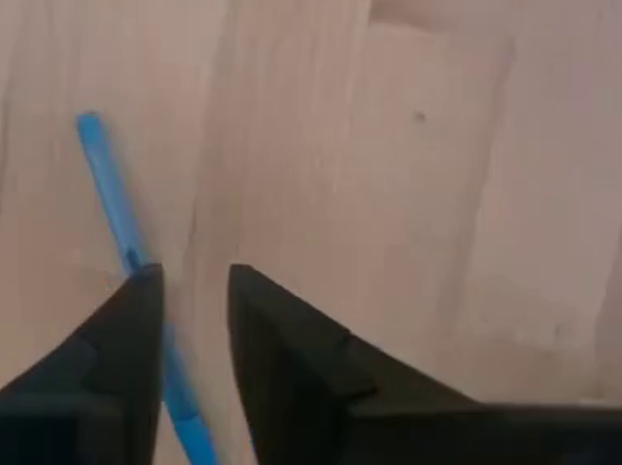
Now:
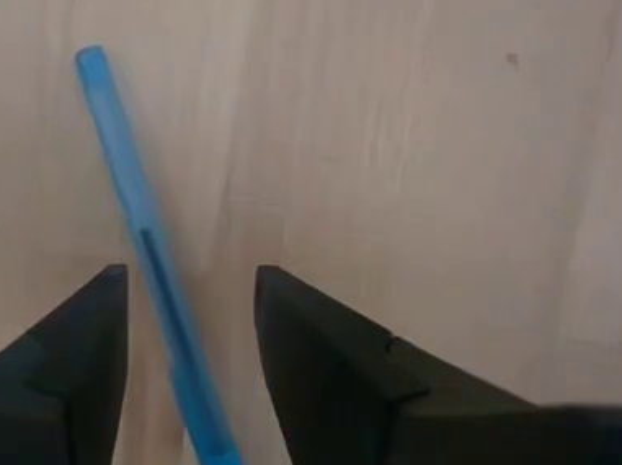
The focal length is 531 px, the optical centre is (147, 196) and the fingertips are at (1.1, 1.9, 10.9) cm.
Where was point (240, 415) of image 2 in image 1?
[204, 388]
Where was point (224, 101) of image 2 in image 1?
[190, 151]
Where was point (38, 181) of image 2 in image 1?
[49, 213]
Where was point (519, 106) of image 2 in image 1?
[426, 154]
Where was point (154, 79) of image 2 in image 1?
[136, 135]
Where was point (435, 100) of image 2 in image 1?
[357, 149]
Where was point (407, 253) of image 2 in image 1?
[334, 268]
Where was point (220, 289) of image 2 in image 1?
[190, 296]
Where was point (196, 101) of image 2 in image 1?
[168, 152]
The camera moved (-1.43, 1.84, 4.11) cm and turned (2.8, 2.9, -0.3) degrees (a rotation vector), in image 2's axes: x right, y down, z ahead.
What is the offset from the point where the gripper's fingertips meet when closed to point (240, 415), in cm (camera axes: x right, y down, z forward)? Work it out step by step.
In image 1: (204, 388)
Lens distortion: small
With the camera's turn undone = (204, 388) rotated by (-2.8, -2.9, 0.3) degrees = (177, 417)
Parallax in x = 177 - 240 = -63 px
Pixels from centre = 177 - 147 = 30 px
Depth = (focal length × move right - pixels from centre × move ahead) / parallax = (531 × (-1.43) - 30 × 4.11) / (-63) = (-759.33 - 123.3) / (-63) = -882.63 / (-63) = 14.0 cm
Right of the camera = (x - centre x) × depth / focal length = (240 - 147) × 14.0 / 531 = 2.5 cm
Down from the camera = (y - centre y) × depth / focal length = (415 - 196) × 14.0 / 531 = 5.8 cm
Offset = (right, down, depth) - fingertips = (2.5, 5.8, 14.0) - (1.1, 1.9, 10.9) = (1.4, 3.9, 3.1) cm
Is that point where the fingertips would close? no
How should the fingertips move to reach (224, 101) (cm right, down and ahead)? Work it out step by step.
In image 1: (190, 151)
Lens distortion: small
With the camera's turn undone = (190, 151) rotated by (-2.8, -2.9, 0.3) degrees = (163, 177)
Parallax in y = 177 - 101 = 76 px
Pixels from centre = 177 - 196 = -19 px
Depth = (focal length × move down - pixels from centre × move ahead) / parallax = (531 × 1.84 - (-19) × 4.11) / 76 = (977.04 - (-78.09)) / 76 = 1055.13 / 76 = 13.9 cm
Right of the camera = (x - centre x) × depth / focal length = (224 - 147) × 13.9 / 531 = 2.0 cm
Down from the camera = (y - centre y) × depth / focal length = (101 - 196) × 13.9 / 531 = -2.5 cm
Offset = (right, down, depth) - fingertips = (2.0, -2.5, 13.9) - (1.1, 1.9, 10.9) = (0.9, -4.4, 3.0) cm
Is that point where the fingertips would close? no
